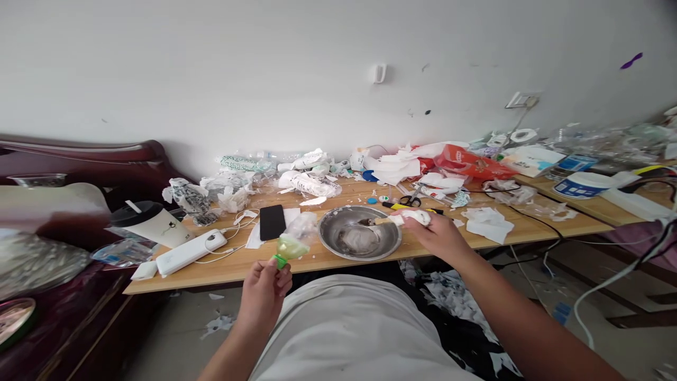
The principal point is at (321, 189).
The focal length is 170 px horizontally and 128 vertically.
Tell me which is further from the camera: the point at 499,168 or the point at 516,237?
the point at 499,168

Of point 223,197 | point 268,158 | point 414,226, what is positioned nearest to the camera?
point 414,226

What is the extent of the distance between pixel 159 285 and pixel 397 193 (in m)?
0.73

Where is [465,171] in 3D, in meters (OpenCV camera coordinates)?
(0.465, -0.079, 0.540)

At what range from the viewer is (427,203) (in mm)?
545

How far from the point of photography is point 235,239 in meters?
0.47

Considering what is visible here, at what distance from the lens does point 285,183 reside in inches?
21.25

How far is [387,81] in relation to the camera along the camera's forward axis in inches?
23.04

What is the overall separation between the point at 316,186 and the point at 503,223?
20.67 inches

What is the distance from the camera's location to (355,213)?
18.93 inches

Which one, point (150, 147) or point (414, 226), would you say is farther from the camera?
point (150, 147)

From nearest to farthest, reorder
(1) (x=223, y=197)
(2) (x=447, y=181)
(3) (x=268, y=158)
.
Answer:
(1) (x=223, y=197) < (2) (x=447, y=181) < (3) (x=268, y=158)

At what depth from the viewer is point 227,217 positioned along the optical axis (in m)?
0.57

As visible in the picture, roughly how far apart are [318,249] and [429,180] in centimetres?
49.5

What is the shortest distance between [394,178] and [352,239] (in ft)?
1.22

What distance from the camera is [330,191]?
1.405ft

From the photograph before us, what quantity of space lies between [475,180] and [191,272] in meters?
0.97

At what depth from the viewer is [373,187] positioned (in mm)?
639

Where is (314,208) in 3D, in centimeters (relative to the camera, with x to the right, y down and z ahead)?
(-2.1, 8.2, 56.3)

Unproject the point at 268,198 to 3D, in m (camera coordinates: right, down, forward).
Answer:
(-0.200, 0.045, 0.637)

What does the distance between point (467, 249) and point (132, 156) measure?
981mm

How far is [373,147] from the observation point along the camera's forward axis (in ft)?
2.49
